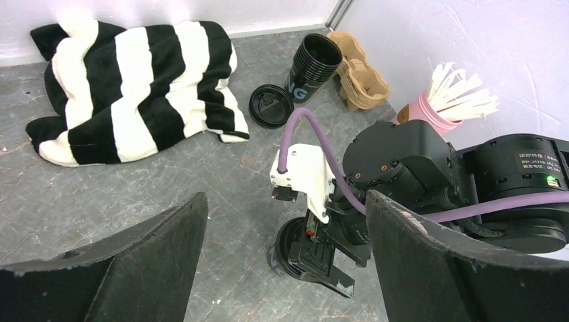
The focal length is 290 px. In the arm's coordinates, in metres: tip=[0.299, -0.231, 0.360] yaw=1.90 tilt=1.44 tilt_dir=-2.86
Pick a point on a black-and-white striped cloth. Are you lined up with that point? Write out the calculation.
Black-and-white striped cloth: pixel (139, 93)
Going straight down, the gripper lands at: (202, 290)
Error right in the picture ≈ -0.149 m
Error up in the picture ≈ 0.272 m
Picture right, in the arm's axes = (cos(yaw), sin(yaw)) = (cos(1.90), sin(1.90)) = (-0.323, 0.946)
Picture up, in the arm's axes = (-sin(yaw), cos(yaw)) = (-0.946, -0.323)
Move = error right × picture right + error up × picture up = -0.149 × (-0.323, 0.946) + 0.272 × (-0.946, -0.323) = (-0.209, -0.229) m
Target = tip + move = (0.299, -0.231) + (-0.209, -0.229) = (0.090, -0.460) m
Length of the move = √((-0.209)² + (-0.229)²) = 0.310 m
Lined up (within 0.02 m)? 0.310 ≥ 0.02, so no
